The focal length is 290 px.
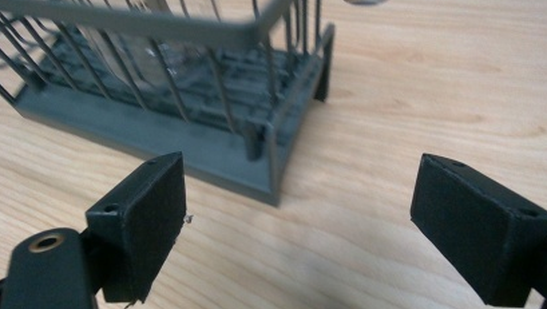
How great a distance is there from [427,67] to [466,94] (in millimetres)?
37

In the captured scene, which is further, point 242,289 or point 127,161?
point 127,161

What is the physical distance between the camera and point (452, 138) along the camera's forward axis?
0.591 ft

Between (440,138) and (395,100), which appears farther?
(395,100)

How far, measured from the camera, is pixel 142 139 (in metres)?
0.18

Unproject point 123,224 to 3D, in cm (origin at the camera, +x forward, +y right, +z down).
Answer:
(6.1, -3.2, 1.5)

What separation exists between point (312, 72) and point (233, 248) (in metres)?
0.11

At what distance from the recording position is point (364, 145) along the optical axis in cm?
18.2

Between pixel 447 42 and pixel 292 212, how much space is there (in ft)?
0.67

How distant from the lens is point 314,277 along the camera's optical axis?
136 millimetres

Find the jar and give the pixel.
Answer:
[130, 56]

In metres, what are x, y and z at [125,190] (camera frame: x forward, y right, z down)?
(0.069, -0.036, 0.009)

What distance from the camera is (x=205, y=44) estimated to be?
0.10 meters

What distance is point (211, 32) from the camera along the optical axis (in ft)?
0.30

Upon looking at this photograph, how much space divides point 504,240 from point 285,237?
0.10 metres

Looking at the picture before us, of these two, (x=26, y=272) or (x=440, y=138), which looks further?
(x=440, y=138)

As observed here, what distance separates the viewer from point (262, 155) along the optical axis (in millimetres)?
160

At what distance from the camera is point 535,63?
21.8 centimetres
